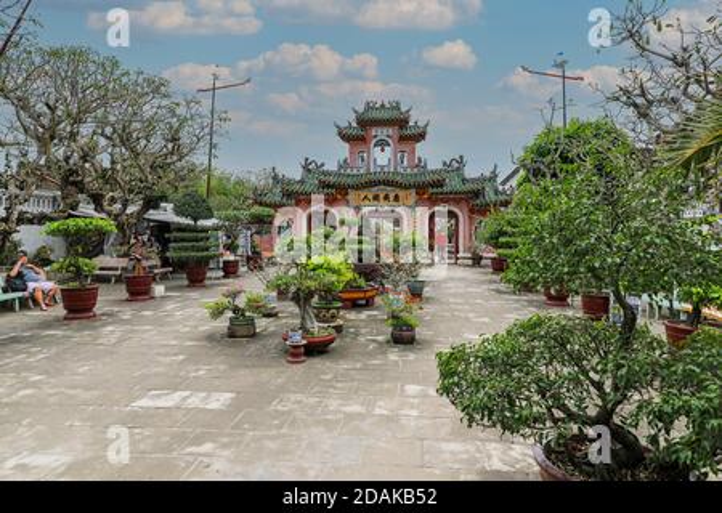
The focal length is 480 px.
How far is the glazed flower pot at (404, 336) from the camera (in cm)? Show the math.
Edges: (390, 336), (416, 336)
Real span ≈ 36.2 cm
Apparent span = 416 − 390 = 26 px
Distance from the camera = focal length × real span / apparent span = 480 × 36.2 / 26 = 668.3 cm
